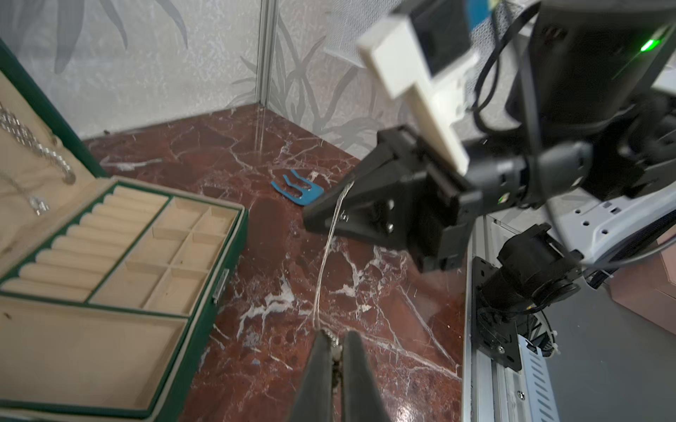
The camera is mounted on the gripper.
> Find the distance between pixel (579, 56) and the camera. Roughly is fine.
12 centimetres
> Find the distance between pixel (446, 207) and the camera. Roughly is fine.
14 centimetres
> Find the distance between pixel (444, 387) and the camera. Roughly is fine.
30 centimetres
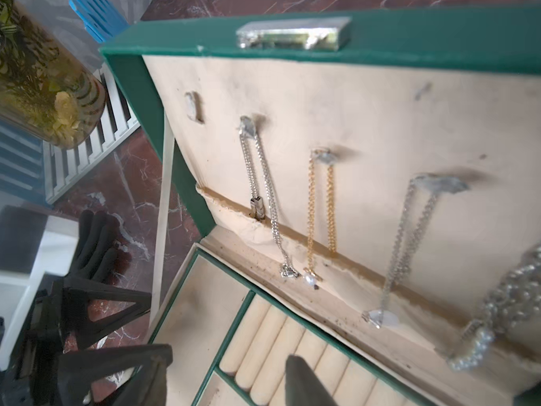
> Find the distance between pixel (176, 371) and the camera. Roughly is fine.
22 centimetres
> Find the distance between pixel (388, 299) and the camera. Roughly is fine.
16 centimetres
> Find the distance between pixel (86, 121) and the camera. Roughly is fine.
43 centimetres
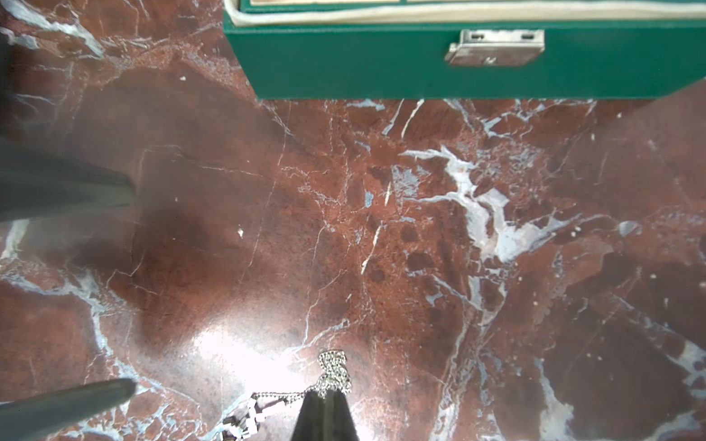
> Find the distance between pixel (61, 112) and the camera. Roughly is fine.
18 centimetres
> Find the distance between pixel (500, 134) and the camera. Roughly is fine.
19 centimetres
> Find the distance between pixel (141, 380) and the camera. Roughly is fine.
17 centimetres
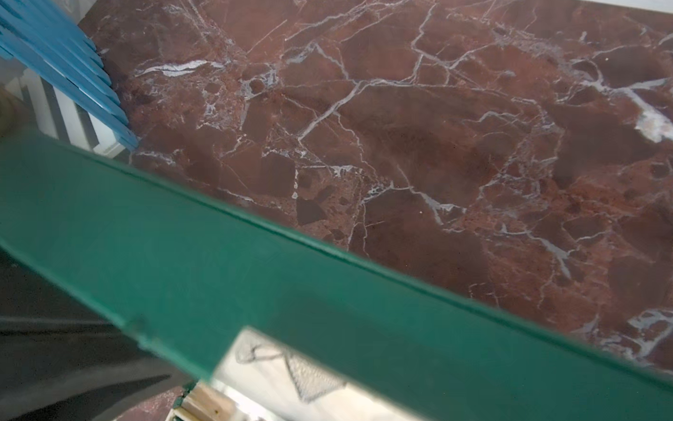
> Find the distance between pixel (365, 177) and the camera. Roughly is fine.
28 centimetres
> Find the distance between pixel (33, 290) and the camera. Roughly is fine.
8 centimetres
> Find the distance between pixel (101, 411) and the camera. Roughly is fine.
10 centimetres
